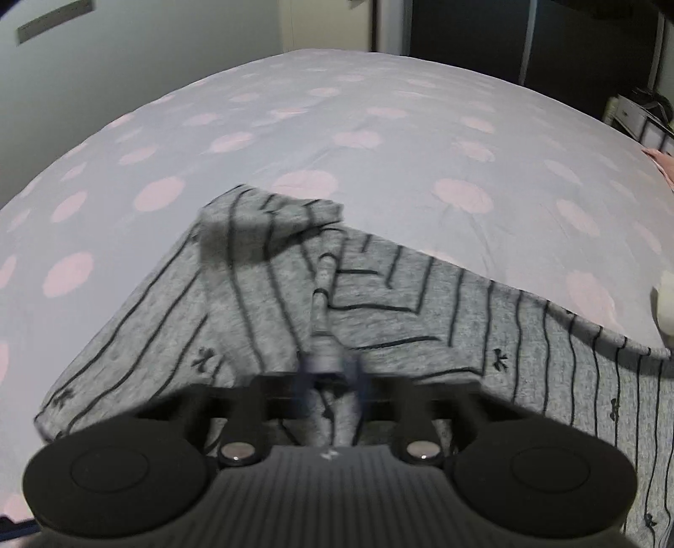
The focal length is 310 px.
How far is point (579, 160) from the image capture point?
43.7 centimetres

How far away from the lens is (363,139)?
41.0 centimetres

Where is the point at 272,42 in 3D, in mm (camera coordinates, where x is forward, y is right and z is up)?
(1833, -465, 1820)

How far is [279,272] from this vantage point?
0.18 meters

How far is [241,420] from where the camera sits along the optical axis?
68mm

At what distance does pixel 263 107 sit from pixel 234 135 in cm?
13.6

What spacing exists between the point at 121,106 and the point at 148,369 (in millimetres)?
1743

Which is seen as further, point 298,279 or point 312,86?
point 312,86

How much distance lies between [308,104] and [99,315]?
1.651 feet

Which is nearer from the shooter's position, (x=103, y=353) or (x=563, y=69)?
(x=103, y=353)

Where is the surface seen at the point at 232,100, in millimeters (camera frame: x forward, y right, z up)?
(580, -223, 401)

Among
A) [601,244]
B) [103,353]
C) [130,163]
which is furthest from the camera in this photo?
[130,163]

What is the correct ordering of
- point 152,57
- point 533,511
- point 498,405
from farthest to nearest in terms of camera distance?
point 152,57, point 498,405, point 533,511

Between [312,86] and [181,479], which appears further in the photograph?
[312,86]

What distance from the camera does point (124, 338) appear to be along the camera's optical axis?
0.574 ft

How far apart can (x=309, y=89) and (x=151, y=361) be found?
65.5 centimetres

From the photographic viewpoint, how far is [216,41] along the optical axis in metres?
1.46

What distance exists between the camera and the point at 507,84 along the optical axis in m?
0.84

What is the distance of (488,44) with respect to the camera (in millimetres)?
1375

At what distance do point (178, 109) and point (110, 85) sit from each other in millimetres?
1091

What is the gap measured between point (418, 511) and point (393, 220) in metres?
0.27

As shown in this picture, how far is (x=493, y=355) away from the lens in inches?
7.13

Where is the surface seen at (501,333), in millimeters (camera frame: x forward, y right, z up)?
(193, 115, -34)
